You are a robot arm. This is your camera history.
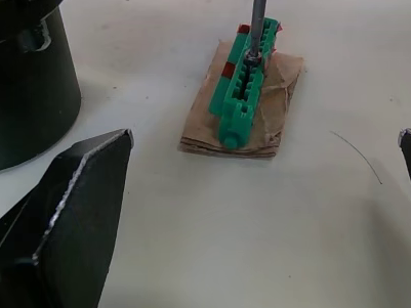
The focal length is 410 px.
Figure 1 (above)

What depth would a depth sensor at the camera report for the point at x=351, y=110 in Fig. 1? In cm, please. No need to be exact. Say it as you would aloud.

Twelve centimetres.

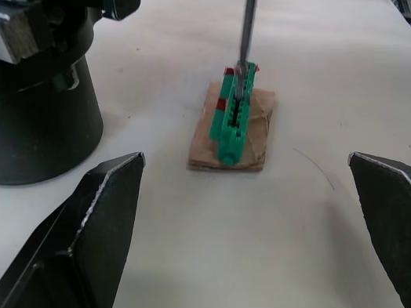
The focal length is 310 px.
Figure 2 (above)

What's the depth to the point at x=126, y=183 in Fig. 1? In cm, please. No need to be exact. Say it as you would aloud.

Eleven centimetres.

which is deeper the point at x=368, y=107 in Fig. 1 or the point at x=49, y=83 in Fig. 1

The point at x=368, y=107 in Fig. 1.

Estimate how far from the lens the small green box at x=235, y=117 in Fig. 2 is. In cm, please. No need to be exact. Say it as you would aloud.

Eleven centimetres.

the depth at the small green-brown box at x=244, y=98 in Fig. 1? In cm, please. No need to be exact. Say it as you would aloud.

Eleven centimetres.

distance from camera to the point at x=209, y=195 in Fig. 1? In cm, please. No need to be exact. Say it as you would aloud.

Ten centimetres.

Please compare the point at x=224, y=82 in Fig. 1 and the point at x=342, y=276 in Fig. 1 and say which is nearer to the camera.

The point at x=342, y=276 in Fig. 1.

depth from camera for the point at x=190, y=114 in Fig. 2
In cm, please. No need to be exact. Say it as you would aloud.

Thirteen centimetres.

